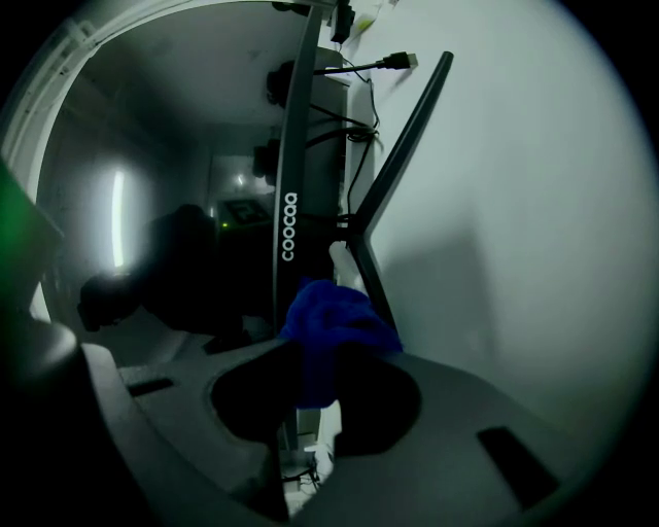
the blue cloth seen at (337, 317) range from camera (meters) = 0.09
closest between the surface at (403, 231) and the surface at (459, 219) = surface at (459, 219)
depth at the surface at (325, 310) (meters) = 0.10
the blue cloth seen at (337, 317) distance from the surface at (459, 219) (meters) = 0.10
